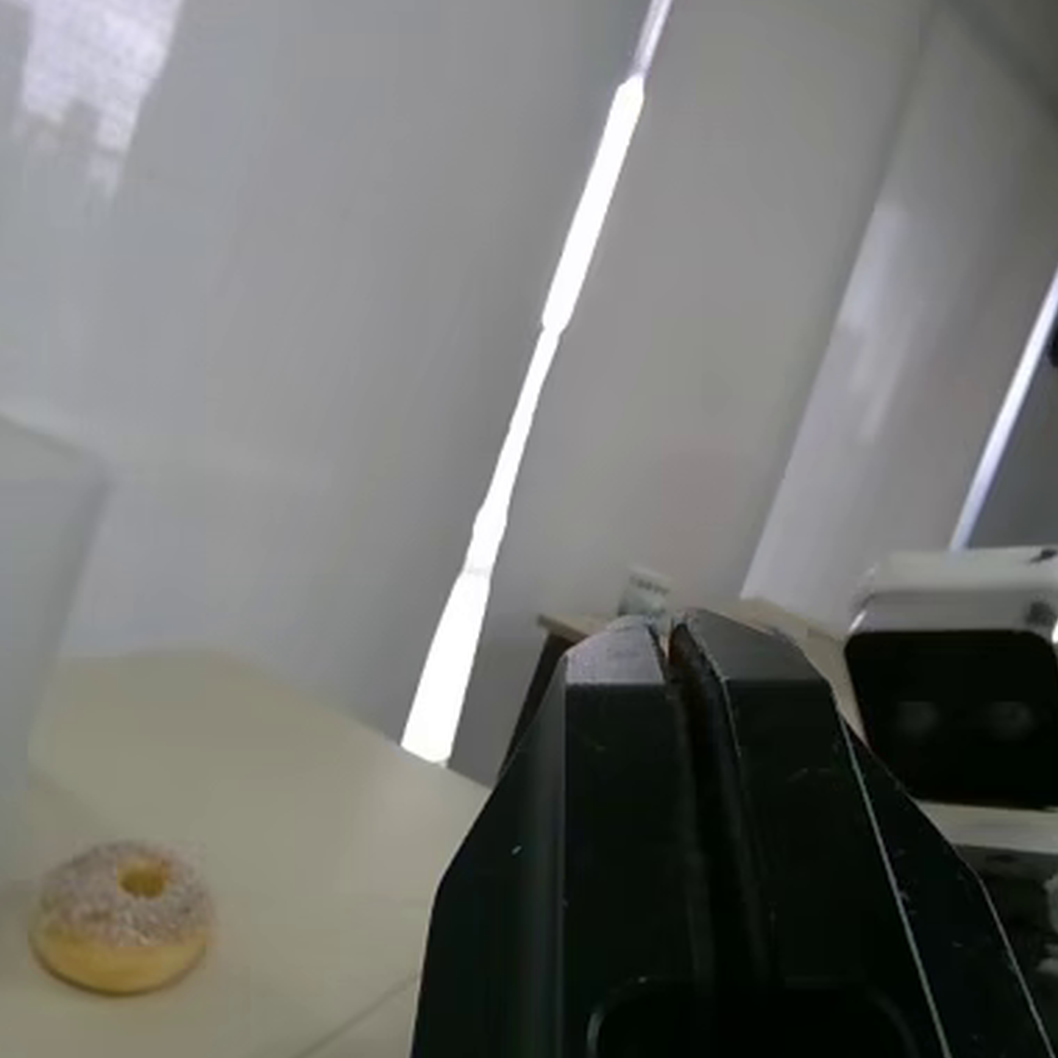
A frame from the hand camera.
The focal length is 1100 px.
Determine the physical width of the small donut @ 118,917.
7.6cm.
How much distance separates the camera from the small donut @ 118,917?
46.5cm.
